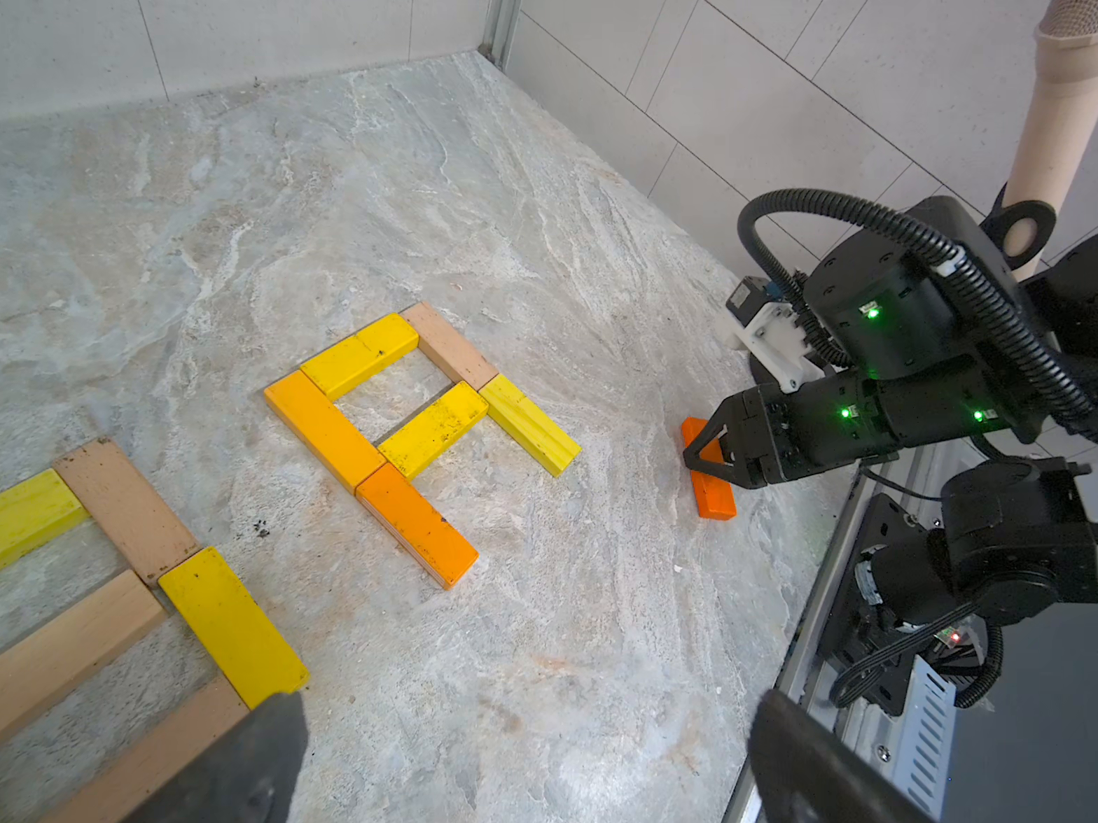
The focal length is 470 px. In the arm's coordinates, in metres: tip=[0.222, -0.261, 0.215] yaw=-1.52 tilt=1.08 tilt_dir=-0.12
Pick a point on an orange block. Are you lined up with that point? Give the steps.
Orange block: at (385, 494)
Where the gripper would land if lowered straight down: (414, 747)
Offset right in the picture ≈ -0.037 m
Offset up in the picture ≈ 0.131 m
Picture right, in the arm's axes = (cos(yaw), sin(yaw)) = (cos(-1.52), sin(-1.52)) = (0.051, -0.999)
Picture up, in the arm's axes = (-sin(yaw), cos(yaw)) = (0.999, 0.051)
Move = offset right × picture right + offset up × picture up = -0.037 × (0.051, -0.999) + 0.131 × (0.999, 0.051) = (0.129, 0.044) m
New position = tip + move = (0.222, -0.261) + (0.129, 0.044) = (0.351, -0.217) m
Distance to move = √(0.129² + 0.044²) = 0.136 m
Lined up (within 0.02 m)? 0.136 ≥ 0.02, so no
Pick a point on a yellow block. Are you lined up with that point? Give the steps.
Yellow block: at (235, 631)
Where the gripper would land if lowered straight down: (414, 747)
Offset right in the picture ≈ -0.101 m
Offset up in the picture ≈ 0.048 m
Picture right, in the arm's axes = (cos(yaw), sin(yaw)) = (cos(-1.52), sin(-1.52)) = (0.051, -0.999)
Picture up, in the arm's axes = (-sin(yaw), cos(yaw)) = (0.999, 0.051)
Move = offset right × picture right + offset up × picture up = -0.101 × (0.051, -0.999) + 0.048 × (0.999, 0.051) = (0.043, 0.103) m
New position = tip + move = (0.222, -0.261) + (0.043, 0.103) = (0.265, -0.158) m
Distance to move = √(0.043² + 0.103²) = 0.112 m
Lined up (within 0.02 m)? 0.112 ≥ 0.02, so no
